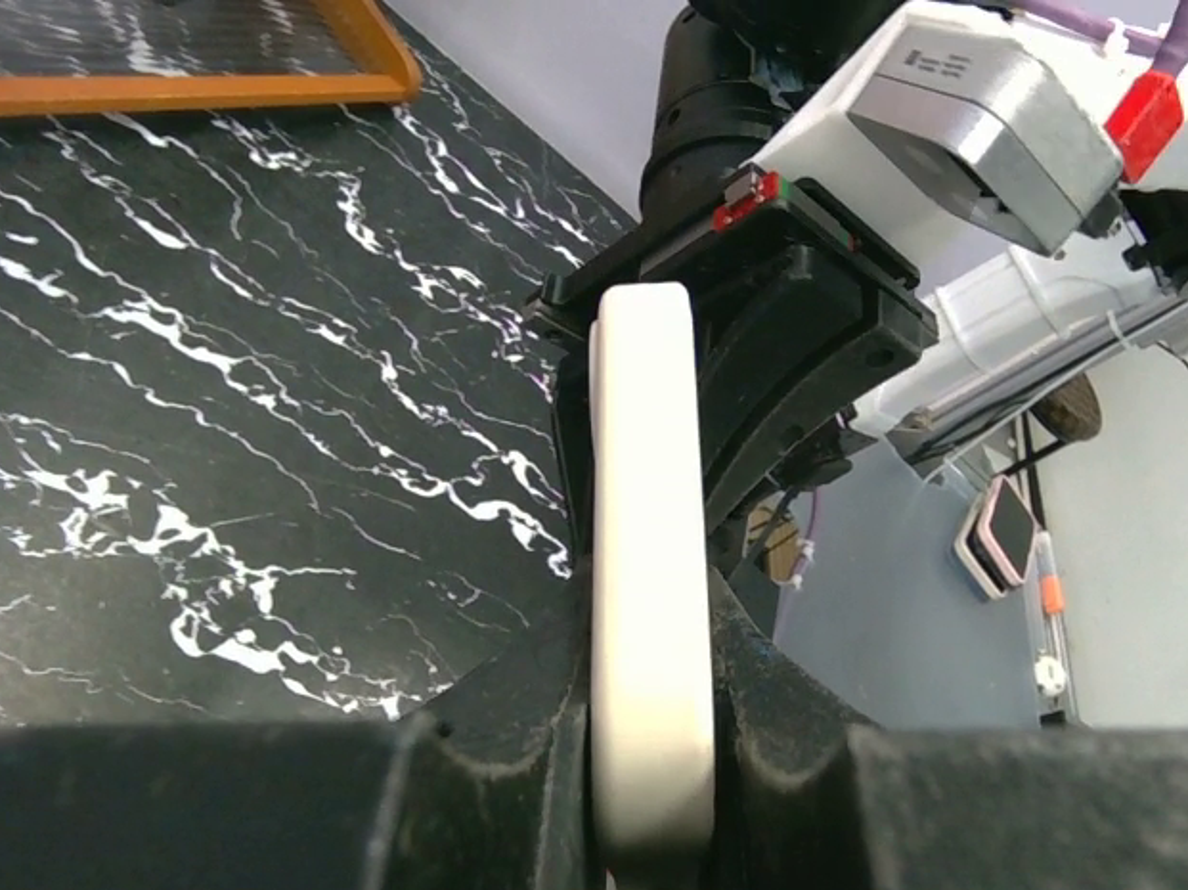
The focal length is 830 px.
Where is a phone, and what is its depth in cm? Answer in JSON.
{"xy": [997, 531], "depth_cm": 88.0}
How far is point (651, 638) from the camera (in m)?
0.082
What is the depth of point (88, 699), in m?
0.333
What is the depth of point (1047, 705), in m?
0.872
